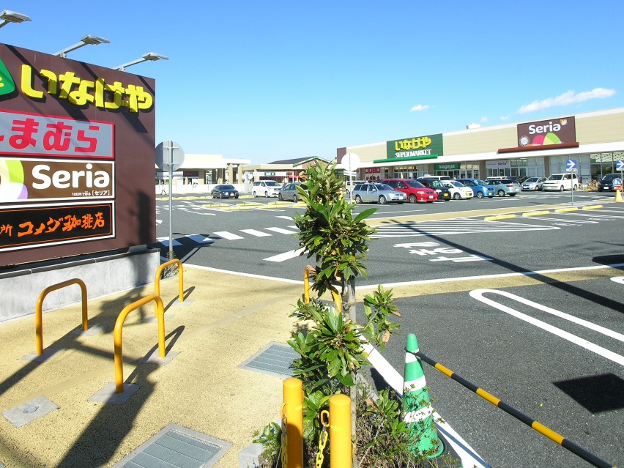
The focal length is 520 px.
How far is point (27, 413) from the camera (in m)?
3.665
